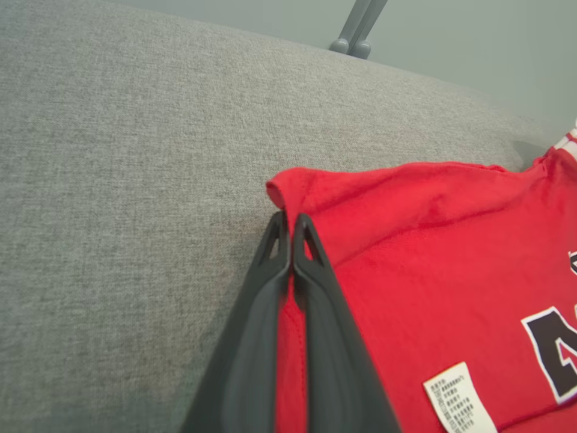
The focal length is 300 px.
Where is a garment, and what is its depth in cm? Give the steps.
Pixel: (470, 247)
Edges: (477, 164), (549, 411)
Apparent size = √((549 - 477)² + (411 - 164)²) = 257 px
True size ≈ 13.7 cm
Distance = focal length · true size / apparent size = 300 · 13.7 / 257 = 16.0 cm
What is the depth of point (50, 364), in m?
0.089
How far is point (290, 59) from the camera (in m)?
0.230
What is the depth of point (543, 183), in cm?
22.8
